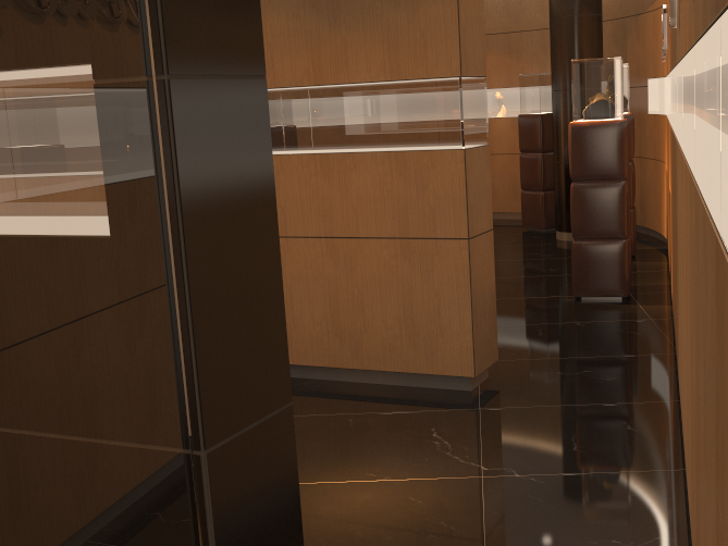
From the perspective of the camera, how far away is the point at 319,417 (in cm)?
550

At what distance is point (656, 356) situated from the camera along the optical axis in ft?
20.4

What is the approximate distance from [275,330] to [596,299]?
19.3ft

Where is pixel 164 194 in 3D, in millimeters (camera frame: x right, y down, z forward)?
(-447, -178, 2218)

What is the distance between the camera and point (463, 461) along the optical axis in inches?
183

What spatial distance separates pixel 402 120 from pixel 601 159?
9.00ft

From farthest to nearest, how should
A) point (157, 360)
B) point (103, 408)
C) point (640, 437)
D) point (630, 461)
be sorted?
point (640, 437), point (630, 461), point (157, 360), point (103, 408)

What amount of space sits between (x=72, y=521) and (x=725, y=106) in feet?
4.64

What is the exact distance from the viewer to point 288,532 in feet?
8.76

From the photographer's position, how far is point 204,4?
228cm

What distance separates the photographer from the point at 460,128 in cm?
544

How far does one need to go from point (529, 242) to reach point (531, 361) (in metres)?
5.33

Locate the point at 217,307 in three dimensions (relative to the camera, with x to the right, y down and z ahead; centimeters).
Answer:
(-35, 8, 236)

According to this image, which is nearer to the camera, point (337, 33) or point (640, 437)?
point (640, 437)

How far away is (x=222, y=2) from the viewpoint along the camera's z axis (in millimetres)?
2346

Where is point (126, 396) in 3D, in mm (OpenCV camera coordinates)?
(-492, 257, 2055)

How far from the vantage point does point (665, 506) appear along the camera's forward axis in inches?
156

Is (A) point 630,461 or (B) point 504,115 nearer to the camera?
(A) point 630,461

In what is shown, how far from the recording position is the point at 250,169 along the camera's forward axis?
2468mm

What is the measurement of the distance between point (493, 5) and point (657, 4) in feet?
10.8

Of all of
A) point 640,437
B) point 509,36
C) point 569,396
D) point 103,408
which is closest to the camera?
point 103,408

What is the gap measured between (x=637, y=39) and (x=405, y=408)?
7.28 m

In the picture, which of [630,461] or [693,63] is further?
[630,461]
